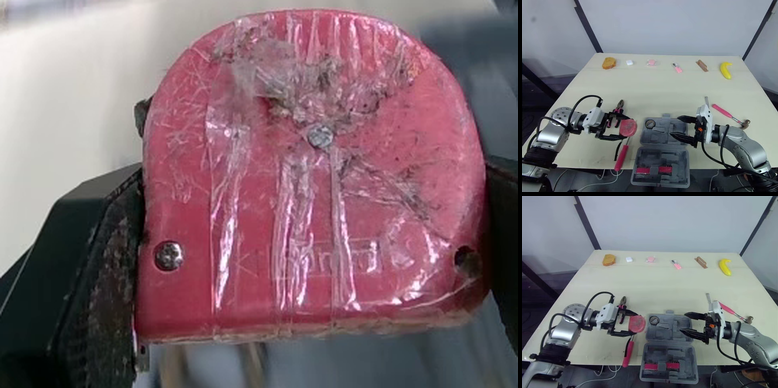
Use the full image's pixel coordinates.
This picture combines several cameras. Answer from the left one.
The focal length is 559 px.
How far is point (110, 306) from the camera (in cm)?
7.4
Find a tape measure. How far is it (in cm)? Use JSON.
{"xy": [311, 168], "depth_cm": 8.9}
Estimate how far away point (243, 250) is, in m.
0.08
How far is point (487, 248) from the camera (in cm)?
8.8
